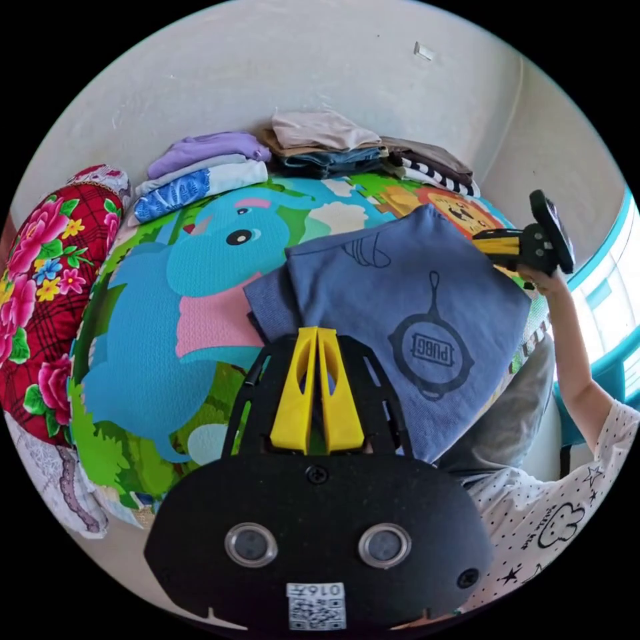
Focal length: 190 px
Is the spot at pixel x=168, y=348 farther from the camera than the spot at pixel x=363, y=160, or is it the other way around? spot at pixel x=363, y=160
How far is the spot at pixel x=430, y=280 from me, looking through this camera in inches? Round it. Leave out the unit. 8
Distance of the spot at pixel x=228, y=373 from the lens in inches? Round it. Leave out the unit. 7
